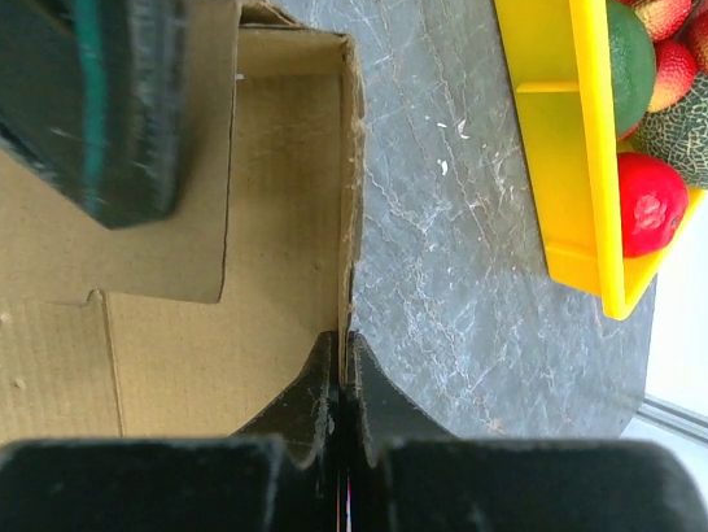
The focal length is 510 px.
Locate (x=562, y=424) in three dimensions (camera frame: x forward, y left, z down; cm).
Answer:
(51.4, -21.4, 16.3)

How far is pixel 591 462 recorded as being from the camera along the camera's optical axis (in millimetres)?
33

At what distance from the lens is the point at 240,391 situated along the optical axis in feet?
0.553

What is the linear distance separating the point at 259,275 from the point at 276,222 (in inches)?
0.72

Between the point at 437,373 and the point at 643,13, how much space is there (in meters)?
0.246

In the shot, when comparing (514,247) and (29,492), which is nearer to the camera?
(29,492)

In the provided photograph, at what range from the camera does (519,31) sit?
10.85 inches

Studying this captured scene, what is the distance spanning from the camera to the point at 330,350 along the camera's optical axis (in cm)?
12.9

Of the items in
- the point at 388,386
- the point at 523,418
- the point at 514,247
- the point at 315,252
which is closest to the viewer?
the point at 388,386

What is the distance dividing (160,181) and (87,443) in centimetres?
4.6

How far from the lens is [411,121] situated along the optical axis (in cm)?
26.0

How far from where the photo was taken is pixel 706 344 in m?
0.634

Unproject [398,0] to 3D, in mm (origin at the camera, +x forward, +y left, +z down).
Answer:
(236, -21, -122)

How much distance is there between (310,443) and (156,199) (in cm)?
4.3

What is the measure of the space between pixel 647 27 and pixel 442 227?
0.168 meters

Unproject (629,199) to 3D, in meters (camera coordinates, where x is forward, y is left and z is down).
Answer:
(0.348, -0.188, -0.045)

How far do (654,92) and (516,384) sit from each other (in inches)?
9.25

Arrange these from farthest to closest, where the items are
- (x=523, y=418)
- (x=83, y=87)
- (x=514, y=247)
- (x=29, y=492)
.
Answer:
(x=523, y=418), (x=514, y=247), (x=83, y=87), (x=29, y=492)

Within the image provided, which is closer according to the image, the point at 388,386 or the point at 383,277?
the point at 388,386

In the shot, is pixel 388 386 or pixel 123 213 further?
pixel 388 386

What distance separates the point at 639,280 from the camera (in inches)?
14.84

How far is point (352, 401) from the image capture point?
9.5cm

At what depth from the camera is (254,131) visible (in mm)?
143
